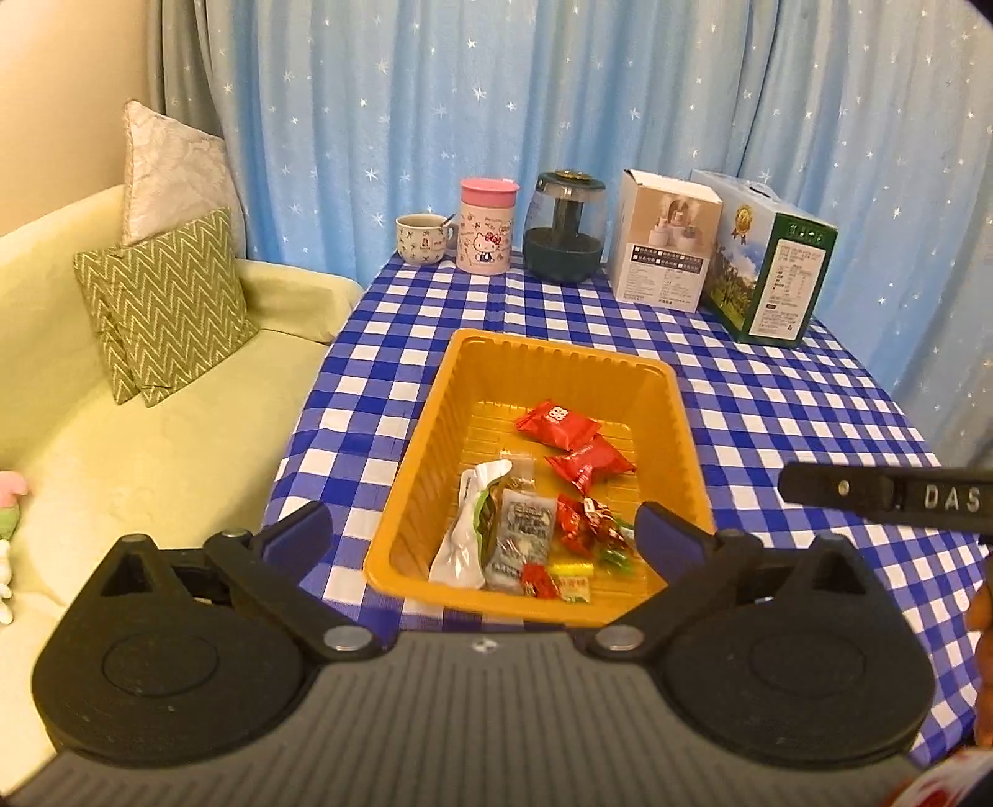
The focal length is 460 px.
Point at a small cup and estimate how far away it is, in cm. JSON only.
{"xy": [426, 236], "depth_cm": 68.5}
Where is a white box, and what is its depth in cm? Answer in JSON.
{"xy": [667, 220], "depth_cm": 59.2}
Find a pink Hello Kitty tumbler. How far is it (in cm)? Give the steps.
Pixel: (488, 203)
Endpoints: (459, 224), (512, 228)
Apparent size = sqrt((512 - 459)^2 + (228 - 224)^2) = 53 px
Physical size ≈ 8.1 cm
Depth = focal length * physical size / apparent size = 460 * 8.1 / 53 = 70.3 cm
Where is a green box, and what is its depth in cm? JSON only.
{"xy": [767, 273], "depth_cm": 53.7}
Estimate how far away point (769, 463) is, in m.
0.42
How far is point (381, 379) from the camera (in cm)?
47.8
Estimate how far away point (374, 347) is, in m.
0.52
